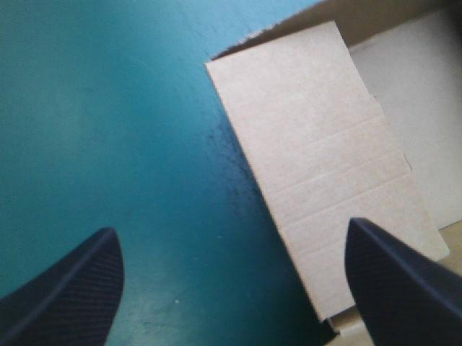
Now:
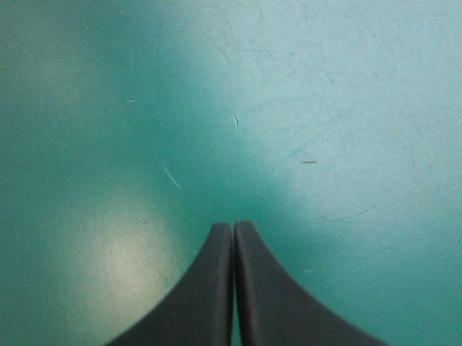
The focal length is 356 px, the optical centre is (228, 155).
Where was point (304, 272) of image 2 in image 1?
out of view
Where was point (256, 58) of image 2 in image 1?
out of view
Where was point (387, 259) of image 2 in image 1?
out of view
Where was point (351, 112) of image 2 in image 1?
out of view
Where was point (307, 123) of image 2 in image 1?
out of view
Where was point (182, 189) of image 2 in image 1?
out of view
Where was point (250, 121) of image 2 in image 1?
out of view
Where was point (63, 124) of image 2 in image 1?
out of view
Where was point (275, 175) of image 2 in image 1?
out of view
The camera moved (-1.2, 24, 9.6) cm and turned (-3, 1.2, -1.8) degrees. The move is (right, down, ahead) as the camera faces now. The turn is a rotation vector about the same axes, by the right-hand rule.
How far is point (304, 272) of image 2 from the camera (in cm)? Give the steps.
Match in image 1: out of view, so can't triangulate
Estimated depth ~ 21.0 cm
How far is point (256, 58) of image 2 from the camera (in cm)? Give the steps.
Match in image 1: out of view, so can't triangulate
Estimated depth ~ 22.7 cm
